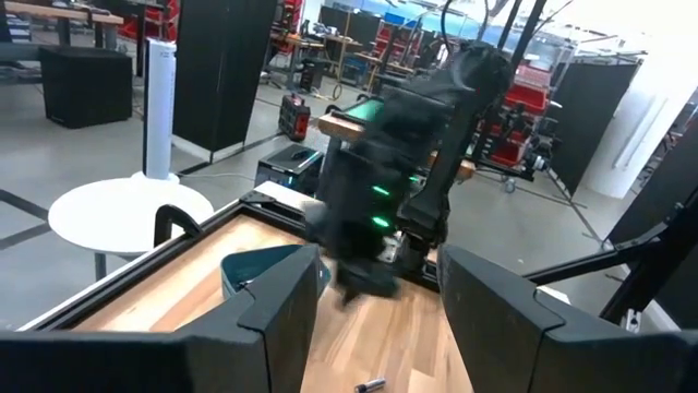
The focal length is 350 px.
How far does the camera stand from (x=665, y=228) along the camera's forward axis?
528 mm

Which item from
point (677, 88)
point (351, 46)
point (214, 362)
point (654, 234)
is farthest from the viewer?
point (351, 46)

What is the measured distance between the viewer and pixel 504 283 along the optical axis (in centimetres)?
7.7

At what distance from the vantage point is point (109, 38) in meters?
3.412

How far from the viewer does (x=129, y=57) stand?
3166mm

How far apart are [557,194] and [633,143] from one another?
1.061 m

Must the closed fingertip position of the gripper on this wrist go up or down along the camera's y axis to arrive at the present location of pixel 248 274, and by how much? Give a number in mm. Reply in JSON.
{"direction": "down", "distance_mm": 101}

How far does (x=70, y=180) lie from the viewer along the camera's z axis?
2.251 metres

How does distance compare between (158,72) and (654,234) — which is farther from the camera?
(158,72)

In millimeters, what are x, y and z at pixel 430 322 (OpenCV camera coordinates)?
(134, 209, 598)

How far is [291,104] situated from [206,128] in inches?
45.72

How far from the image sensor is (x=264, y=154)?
353.6cm

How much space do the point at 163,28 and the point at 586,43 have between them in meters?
5.411

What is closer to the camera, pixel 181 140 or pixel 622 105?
pixel 181 140

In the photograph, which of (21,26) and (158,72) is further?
(21,26)

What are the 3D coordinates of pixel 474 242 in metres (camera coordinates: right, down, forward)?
(1.035, 0.362, 2.950)

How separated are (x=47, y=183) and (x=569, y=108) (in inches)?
218.17

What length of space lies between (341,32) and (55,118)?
3.852 meters

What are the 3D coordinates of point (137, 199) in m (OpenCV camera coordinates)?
(-0.639, -0.001, 1.051)

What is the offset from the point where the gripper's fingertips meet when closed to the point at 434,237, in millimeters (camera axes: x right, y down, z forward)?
(140, 49, 528)

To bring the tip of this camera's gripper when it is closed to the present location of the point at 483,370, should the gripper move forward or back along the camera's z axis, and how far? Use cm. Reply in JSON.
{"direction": "back", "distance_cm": 3.1}

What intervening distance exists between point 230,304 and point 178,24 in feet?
11.222

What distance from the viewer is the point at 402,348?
53.3cm

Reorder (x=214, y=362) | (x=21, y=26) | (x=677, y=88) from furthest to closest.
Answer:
(x=677, y=88)
(x=21, y=26)
(x=214, y=362)

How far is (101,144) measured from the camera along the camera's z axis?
2803mm

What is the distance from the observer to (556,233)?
11.817 ft

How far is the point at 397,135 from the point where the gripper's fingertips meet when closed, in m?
0.286
